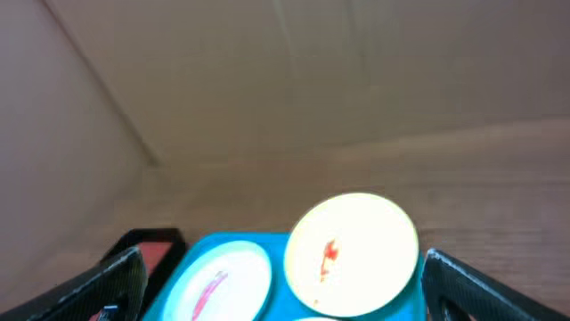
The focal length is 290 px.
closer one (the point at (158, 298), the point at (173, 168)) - The point at (158, 298).
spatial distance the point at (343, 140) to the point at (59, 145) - 32.5in.
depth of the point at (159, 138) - 38.4in.
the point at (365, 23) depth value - 20.8in.
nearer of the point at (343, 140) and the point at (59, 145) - The point at (343, 140).
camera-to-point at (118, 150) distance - 39.4in.
